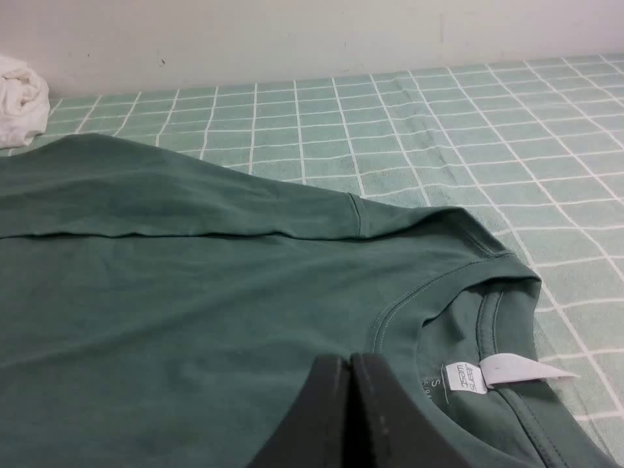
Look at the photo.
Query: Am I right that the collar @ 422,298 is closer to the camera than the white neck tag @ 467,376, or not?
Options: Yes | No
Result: No
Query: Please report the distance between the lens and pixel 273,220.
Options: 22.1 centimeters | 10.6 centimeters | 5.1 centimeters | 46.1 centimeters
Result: 46.1 centimeters
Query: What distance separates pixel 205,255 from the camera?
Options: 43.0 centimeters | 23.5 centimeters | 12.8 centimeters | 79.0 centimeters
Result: 43.0 centimeters
